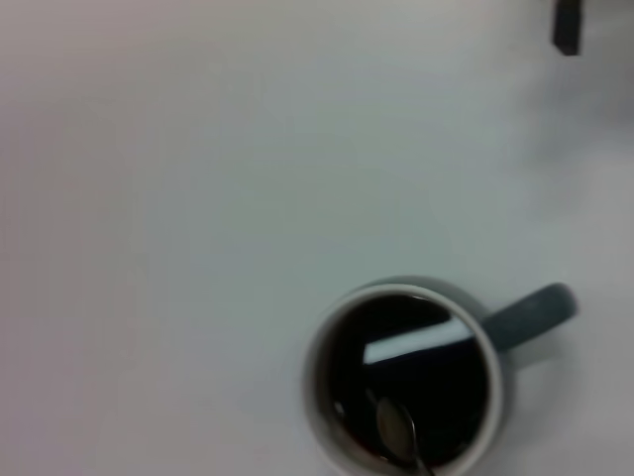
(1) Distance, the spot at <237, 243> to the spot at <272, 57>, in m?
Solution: The spot at <237, 243> and the spot at <272, 57> are 0.113 meters apart.
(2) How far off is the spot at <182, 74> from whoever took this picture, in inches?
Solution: The estimated depth of the spot at <182, 74> from the camera is 14.8 inches.
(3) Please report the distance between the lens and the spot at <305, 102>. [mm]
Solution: The spot at <305, 102> is at a depth of 351 millimeters.
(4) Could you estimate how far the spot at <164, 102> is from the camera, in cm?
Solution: Measured from the camera, the spot at <164, 102> is 37.8 centimeters away.
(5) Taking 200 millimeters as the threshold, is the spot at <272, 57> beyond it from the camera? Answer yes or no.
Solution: yes
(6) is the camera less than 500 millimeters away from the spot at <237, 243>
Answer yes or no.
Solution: yes
